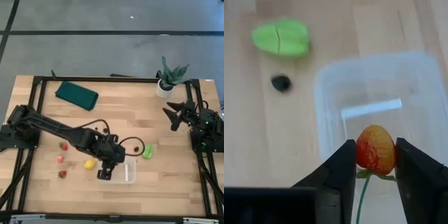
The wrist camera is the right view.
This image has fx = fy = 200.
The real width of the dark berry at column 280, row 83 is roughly 2.3 centimeters.
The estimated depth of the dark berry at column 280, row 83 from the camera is 25.7 centimeters.
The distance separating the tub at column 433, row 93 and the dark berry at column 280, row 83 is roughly 20.0 centimeters.
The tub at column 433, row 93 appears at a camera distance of 26.6 centimeters.
